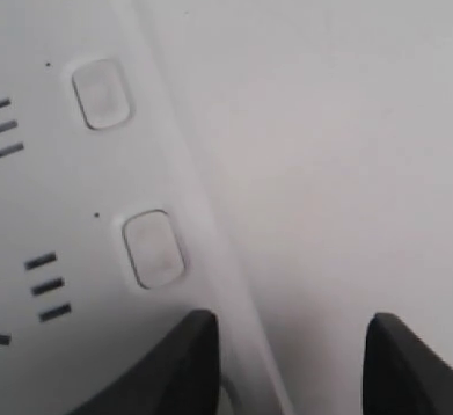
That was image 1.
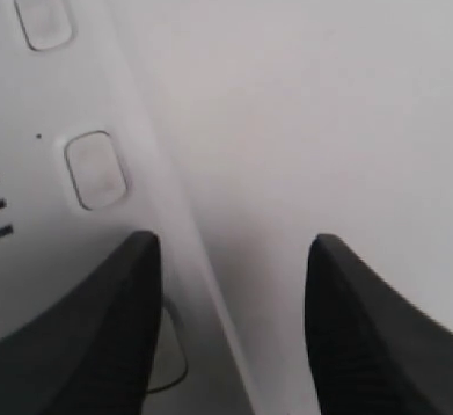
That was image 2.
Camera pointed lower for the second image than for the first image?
Yes
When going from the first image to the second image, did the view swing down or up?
Down
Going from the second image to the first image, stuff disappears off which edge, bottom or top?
Bottom
